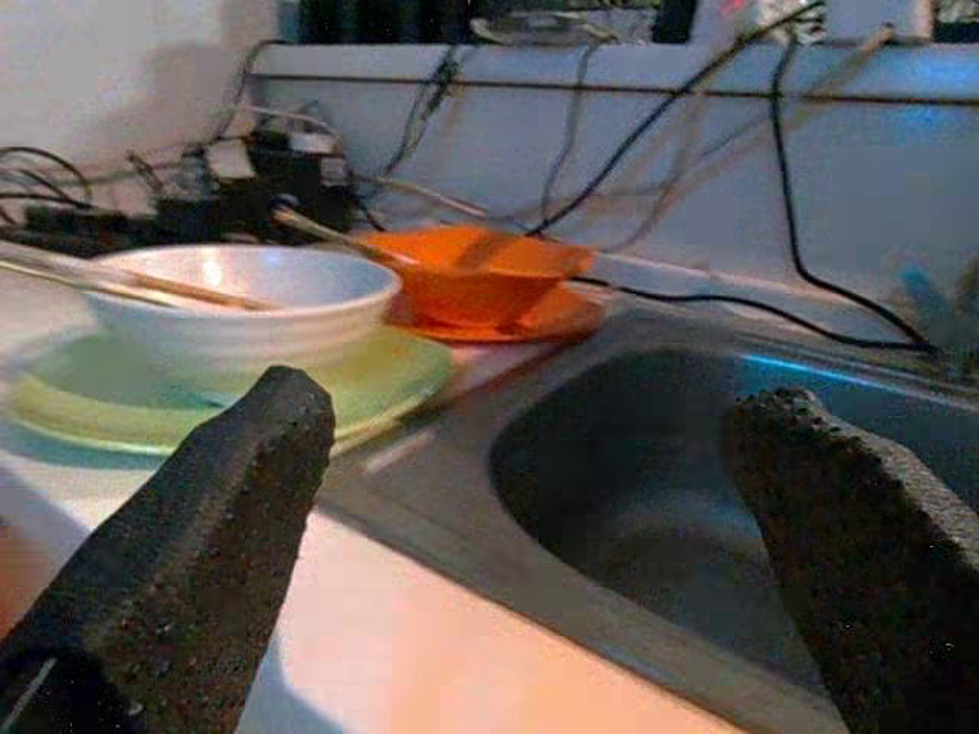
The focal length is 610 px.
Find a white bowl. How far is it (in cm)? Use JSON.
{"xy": [325, 279], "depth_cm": 39.0}
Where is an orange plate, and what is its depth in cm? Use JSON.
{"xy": [562, 314], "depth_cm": 49.3}
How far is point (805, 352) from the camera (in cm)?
51.0
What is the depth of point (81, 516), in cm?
23.6
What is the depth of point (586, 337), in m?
0.506
